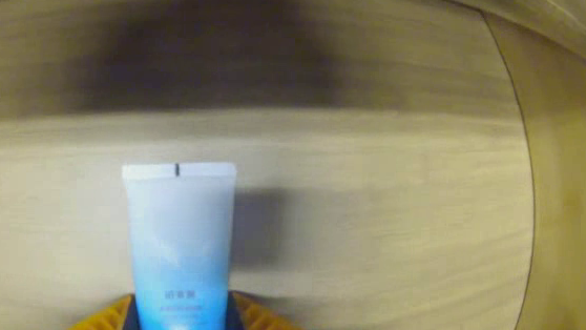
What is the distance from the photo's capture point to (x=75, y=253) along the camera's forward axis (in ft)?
0.35

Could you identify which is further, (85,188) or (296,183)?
(296,183)

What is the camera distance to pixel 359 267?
5.64 inches

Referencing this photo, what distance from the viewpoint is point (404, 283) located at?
0.15 meters

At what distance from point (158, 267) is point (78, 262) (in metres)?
0.04

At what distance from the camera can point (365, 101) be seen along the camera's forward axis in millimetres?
152

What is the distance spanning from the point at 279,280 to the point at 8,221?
117 millimetres

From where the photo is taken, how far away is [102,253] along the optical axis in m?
0.11

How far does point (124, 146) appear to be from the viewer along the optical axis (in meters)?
0.12

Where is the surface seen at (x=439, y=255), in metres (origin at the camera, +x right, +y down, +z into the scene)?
(0.080, 0.051, 0.158)

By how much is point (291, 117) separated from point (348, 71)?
3.9cm

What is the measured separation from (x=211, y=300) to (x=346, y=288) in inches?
2.45

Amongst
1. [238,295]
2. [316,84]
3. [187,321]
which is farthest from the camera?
[316,84]

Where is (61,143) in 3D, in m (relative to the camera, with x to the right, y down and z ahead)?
(-0.091, -0.011, 0.112)

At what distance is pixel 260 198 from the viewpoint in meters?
0.13

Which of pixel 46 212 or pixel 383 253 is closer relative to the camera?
pixel 46 212

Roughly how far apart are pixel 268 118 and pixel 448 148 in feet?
0.32

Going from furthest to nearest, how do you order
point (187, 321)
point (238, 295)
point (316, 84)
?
1. point (316, 84)
2. point (238, 295)
3. point (187, 321)

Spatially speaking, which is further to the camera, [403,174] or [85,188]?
[403,174]

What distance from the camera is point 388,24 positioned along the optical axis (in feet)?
0.53

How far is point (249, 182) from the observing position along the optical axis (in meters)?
0.13

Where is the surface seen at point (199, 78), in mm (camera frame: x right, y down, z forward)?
(-37, -41, 130)

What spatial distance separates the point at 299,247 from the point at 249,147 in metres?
0.05
